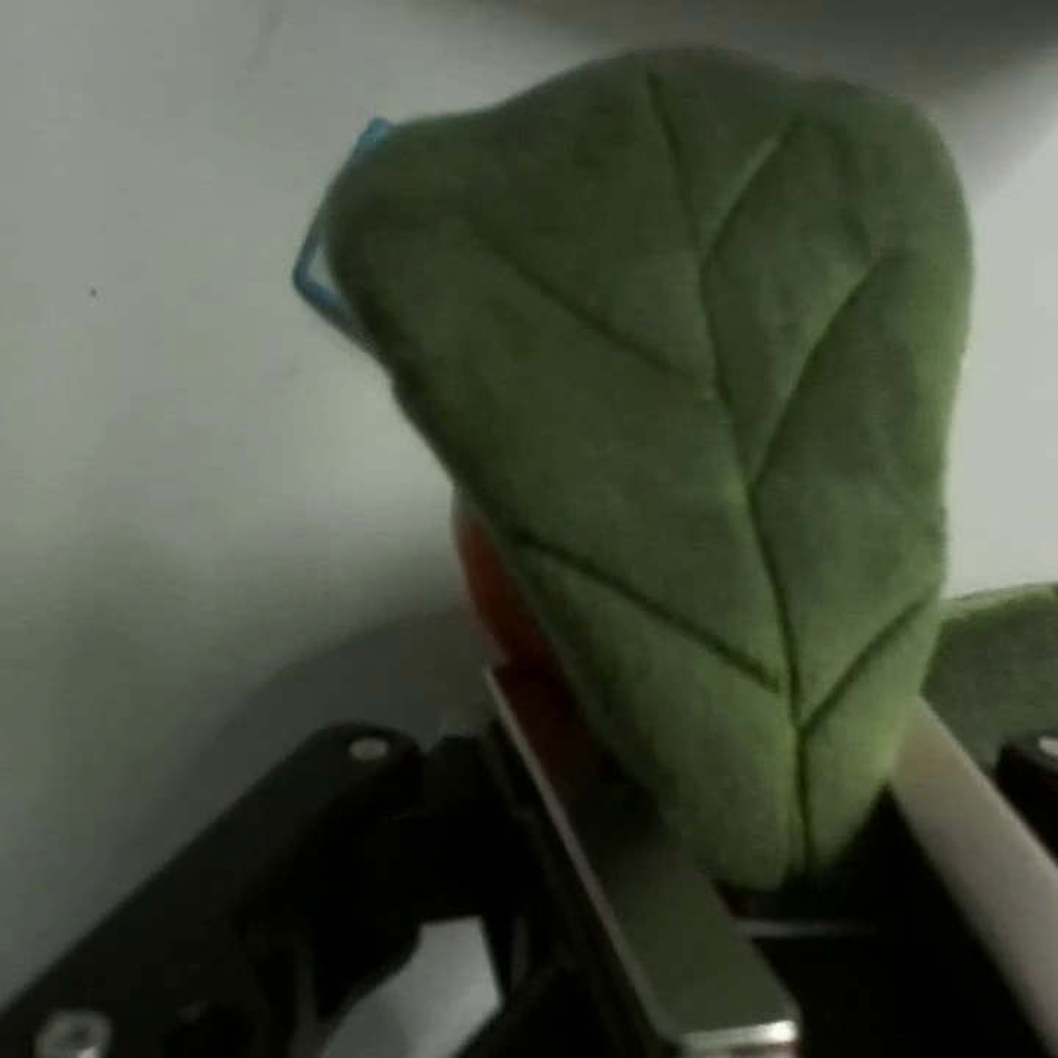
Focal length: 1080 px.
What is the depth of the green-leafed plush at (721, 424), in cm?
9.5
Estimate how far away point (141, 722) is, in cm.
22.1
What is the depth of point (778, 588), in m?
0.093
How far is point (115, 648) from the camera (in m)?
0.218
